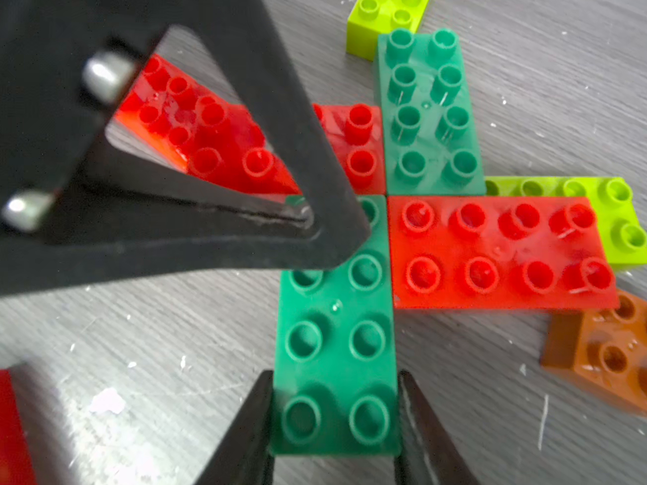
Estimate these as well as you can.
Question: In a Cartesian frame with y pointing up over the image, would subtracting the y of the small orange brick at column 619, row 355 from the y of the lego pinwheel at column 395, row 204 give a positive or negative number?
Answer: positive

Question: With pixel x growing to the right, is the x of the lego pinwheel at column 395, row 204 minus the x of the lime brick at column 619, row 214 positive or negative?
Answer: negative

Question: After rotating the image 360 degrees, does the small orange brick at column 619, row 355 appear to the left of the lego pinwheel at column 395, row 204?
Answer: no

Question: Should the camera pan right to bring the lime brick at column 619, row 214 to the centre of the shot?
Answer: yes

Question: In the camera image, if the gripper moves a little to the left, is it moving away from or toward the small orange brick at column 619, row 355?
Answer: away from

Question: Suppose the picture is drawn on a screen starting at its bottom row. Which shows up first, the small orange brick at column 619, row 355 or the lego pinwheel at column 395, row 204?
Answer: the small orange brick

